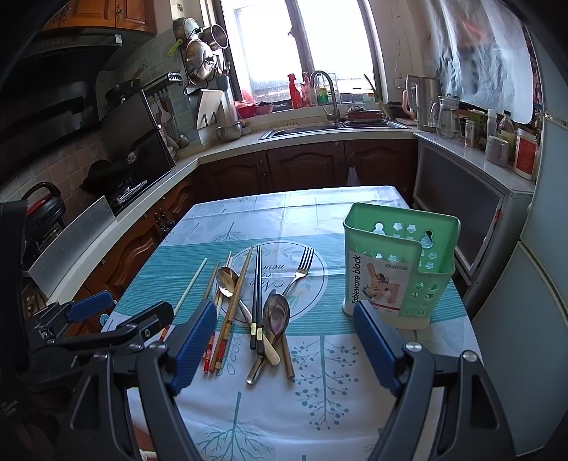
Q: In three-dimensional space, how far apart are the spot at pixel (384, 107) and the spot at pixel (348, 64)? Give it in inches.
A: Close to 17.0 inches.
Q: What's the range from the camera to the spot at pixel (384, 107)? Give it in inches.
A: That's 44.5 inches.
Q: For this image, determine the depth of the spot at pixel (108, 288). Give it in inches.
A: Maybe 18.2 inches.
Q: camera to the spot at pixel (331, 399) distance pls
Give it in inches.
A: That's 7.8 inches.
Q: Looking at this photo, is the spot at pixel (348, 64) farther from the camera than the spot at pixel (425, 217)?
A: yes
Q: Give me the range from the camera to the spot at pixel (114, 234). Give it in inches.
A: About 19.3 inches.
